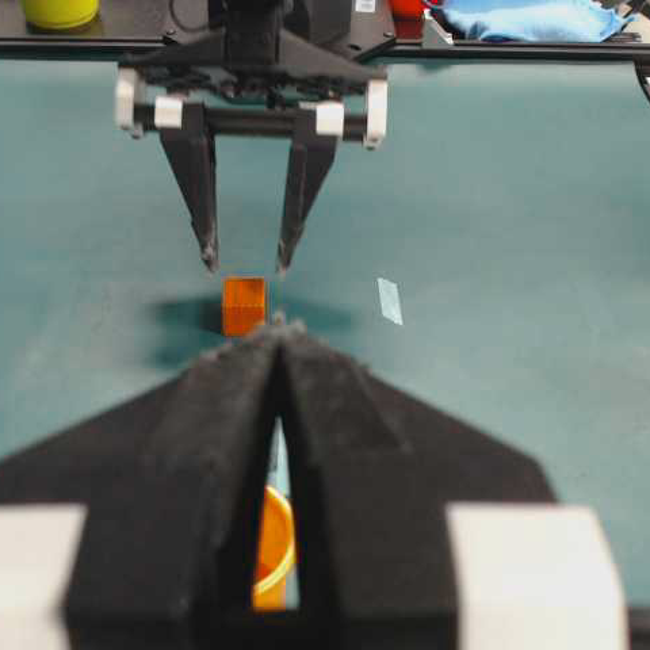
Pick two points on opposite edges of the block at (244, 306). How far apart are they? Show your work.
True span ≈ 2.8 cm
Edges: (221, 306), (267, 306)
Span in the image = 267 - 221 = 46 px
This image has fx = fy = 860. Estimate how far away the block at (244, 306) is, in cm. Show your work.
Depth = focal length * true span / span in the image = 860 * 2.8 / 46 = 52.3 cm
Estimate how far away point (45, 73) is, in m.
0.762
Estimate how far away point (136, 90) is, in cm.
45.0
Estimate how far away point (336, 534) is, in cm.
6.1
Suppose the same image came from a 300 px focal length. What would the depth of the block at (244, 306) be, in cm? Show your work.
Depth = focal length * true span / span in the image = 300 * 2.8 / 46 = 18.3 cm
